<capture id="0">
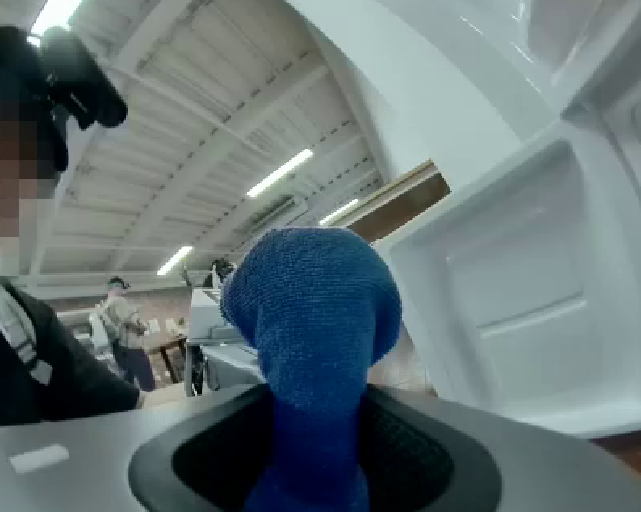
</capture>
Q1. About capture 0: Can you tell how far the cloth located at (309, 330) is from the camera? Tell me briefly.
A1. Maybe 0.09 m.

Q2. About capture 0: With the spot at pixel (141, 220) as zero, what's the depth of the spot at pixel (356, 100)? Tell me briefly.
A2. That's about -0.51 m.

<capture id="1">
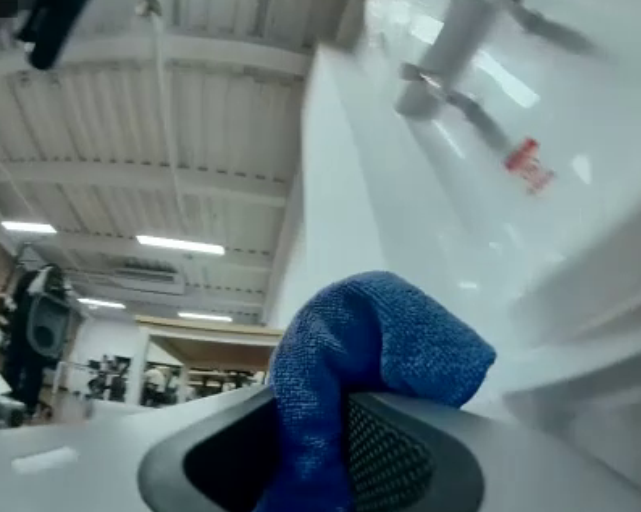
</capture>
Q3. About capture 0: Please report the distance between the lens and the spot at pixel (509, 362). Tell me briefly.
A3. 0.23 m, roughly.

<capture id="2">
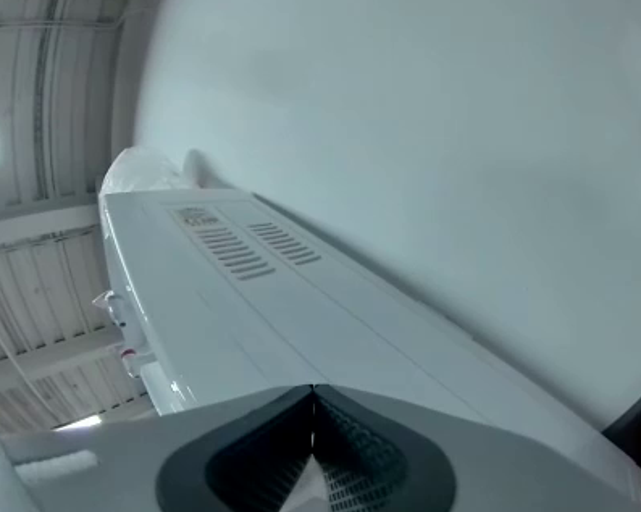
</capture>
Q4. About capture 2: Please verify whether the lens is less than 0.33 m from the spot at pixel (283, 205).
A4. No

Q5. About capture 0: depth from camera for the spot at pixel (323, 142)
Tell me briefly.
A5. 3.73 m, roughly.

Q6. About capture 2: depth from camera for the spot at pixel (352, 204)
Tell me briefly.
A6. Roughly 0.37 m from the viewpoint.

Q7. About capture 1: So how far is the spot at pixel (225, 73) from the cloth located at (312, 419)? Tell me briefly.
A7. Approximately 2.59 m.

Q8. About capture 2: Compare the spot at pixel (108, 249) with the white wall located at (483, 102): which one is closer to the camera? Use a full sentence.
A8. The white wall located at (483, 102) is closer to the camera.

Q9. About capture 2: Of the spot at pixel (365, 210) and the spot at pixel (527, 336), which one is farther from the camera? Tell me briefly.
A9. I'd go with the spot at pixel (365, 210).

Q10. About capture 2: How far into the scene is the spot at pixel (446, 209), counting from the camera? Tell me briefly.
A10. About 0.29 m.

